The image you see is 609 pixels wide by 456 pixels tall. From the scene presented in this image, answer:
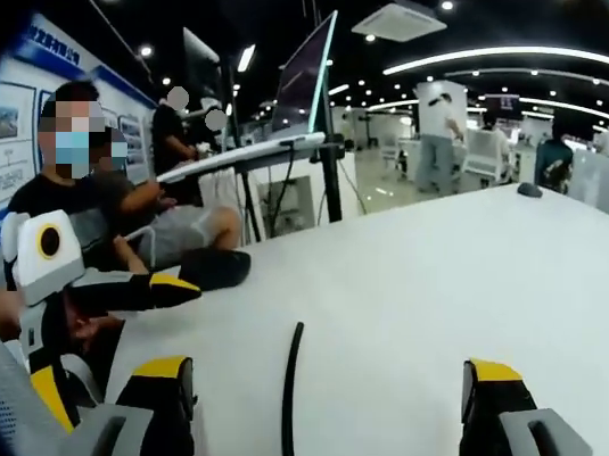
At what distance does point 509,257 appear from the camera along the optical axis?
0.22 meters

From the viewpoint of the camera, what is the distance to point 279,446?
94 mm

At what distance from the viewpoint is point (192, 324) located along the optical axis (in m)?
0.21

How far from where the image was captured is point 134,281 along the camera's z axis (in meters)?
0.17

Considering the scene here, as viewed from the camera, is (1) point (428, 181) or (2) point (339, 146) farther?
(1) point (428, 181)

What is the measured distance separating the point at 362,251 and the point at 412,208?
0.632 ft

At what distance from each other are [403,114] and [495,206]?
14.969ft

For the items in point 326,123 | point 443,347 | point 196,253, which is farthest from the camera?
point 326,123

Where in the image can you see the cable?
(289, 407)

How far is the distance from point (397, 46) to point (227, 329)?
4.17m

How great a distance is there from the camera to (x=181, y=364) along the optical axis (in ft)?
0.28

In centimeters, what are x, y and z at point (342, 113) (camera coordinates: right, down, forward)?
(76.1, -244.7, 465.2)

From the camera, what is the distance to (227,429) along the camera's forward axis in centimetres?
10.5

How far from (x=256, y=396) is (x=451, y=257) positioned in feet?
0.83

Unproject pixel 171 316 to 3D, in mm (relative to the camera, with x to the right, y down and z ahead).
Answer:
(-146, 93, 219)

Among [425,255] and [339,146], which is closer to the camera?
[425,255]

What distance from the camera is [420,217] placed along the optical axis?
1.235 ft

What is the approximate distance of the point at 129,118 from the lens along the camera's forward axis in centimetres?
233.2
